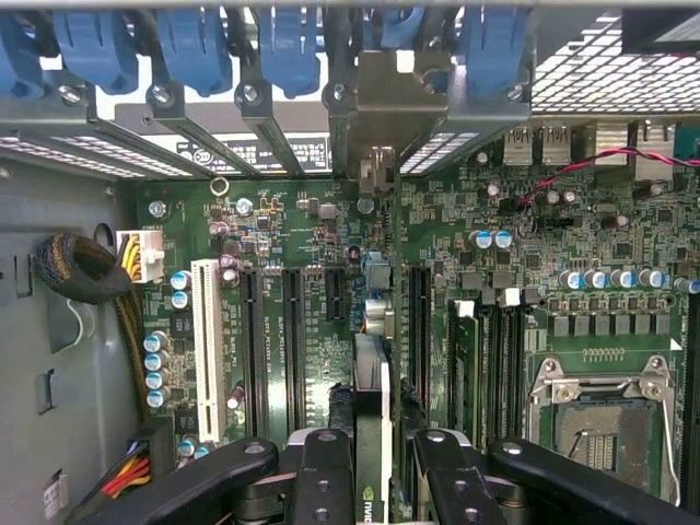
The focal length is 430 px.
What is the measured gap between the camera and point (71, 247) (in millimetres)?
151

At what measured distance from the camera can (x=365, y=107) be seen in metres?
0.098

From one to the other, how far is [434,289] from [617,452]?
12.9 cm

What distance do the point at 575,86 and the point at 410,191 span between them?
0.277 feet

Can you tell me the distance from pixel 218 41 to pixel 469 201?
0.497 ft

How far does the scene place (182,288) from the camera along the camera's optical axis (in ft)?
0.665

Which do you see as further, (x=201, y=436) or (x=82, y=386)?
(x=201, y=436)

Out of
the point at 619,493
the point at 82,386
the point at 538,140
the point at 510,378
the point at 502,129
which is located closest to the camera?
the point at 619,493

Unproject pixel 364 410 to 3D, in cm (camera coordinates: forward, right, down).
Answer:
(13.0, 0.5, 4.3)

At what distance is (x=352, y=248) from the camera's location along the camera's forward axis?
210 millimetres

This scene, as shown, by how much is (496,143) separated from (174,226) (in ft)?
0.511

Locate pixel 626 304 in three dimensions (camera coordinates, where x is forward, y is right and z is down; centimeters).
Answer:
(21.6, 14.0, 1.9)

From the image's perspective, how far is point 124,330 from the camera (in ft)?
0.665

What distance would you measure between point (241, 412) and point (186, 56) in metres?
0.174

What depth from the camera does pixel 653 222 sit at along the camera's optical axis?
0.213 metres

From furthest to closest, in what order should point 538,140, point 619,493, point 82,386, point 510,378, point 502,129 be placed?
point 510,378, point 538,140, point 82,386, point 502,129, point 619,493

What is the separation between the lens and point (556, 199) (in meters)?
0.201

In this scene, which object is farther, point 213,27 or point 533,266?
point 533,266

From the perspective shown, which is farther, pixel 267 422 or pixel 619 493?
pixel 267 422

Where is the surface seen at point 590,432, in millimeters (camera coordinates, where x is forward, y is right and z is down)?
(219, 124, 85)

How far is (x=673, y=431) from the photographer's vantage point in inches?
8.72

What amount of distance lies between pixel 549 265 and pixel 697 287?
0.249 feet

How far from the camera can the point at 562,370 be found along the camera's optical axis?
217mm
